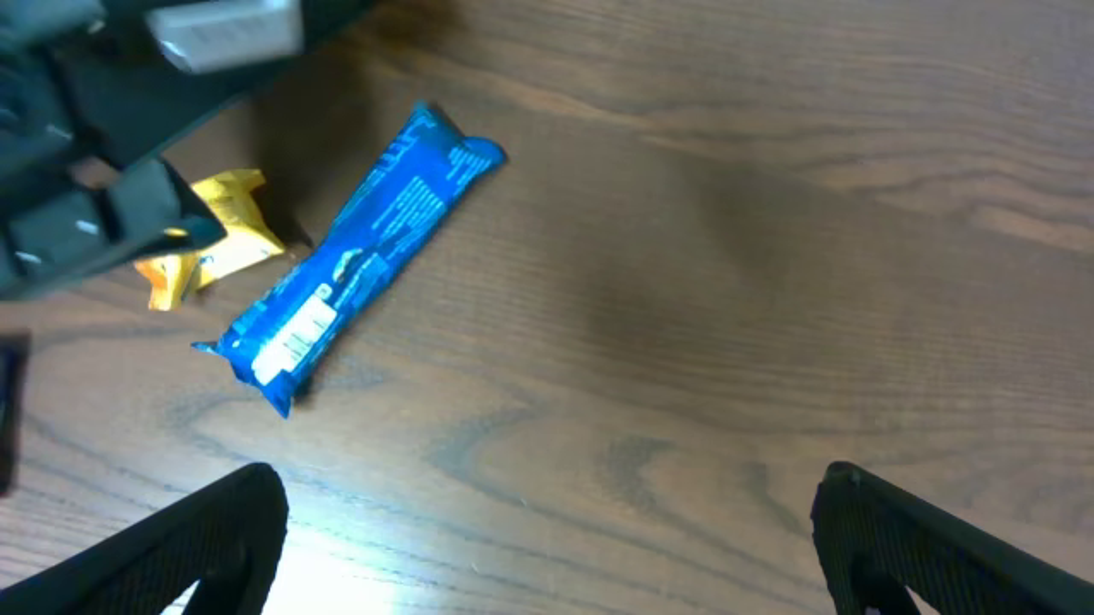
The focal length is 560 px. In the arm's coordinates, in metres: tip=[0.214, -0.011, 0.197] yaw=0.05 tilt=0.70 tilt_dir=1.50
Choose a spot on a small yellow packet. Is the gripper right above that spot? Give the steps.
Small yellow packet: at (183, 272)
Where the gripper would land: (503, 471)
Offset right in the picture ≈ -0.167 m
Offset up in the picture ≈ 0.099 m
Picture right, in the arm's axes = (cos(yaw), sin(yaw)) = (cos(0.05), sin(0.05)) = (0.999, 0.050)
Picture up, in the arm's axes = (-sin(yaw), cos(yaw)) = (-0.050, 0.999)
Move = offset right × picture right + offset up × picture up = -0.167 × (0.999, 0.050) + 0.099 × (-0.050, 0.999) = (-0.172, 0.091) m
Goal = tip + move = (0.214, -0.011) + (-0.172, 0.091) = (0.042, 0.080) m
Distance to move = √((-0.172)² + 0.091²) = 0.195 m
Lined up (within 0.02 m)? 0.195 ≥ 0.02, so no
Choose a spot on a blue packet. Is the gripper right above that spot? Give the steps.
Blue packet: at (279, 335)
Where the gripper would land: (503, 471)
Offset right in the picture ≈ -0.109 m
Offset up in the picture ≈ 0.064 m
Picture right, in the arm's axes = (cos(yaw), sin(yaw)) = (cos(0.05), sin(0.05)) = (0.999, 0.050)
Picture up, in the arm's axes = (-sin(yaw), cos(yaw)) = (-0.050, 0.999)
Move = offset right × picture right + offset up × picture up = -0.109 × (0.999, 0.050) + 0.064 × (-0.050, 0.999) = (-0.112, 0.058) m
Goal = tip + move = (0.214, -0.011) + (-0.112, 0.058) = (0.102, 0.047) m
Distance to move = √((-0.112)² + 0.058²) = 0.126 m
Lined up (within 0.02 m)? 0.126 ≥ 0.02, so no
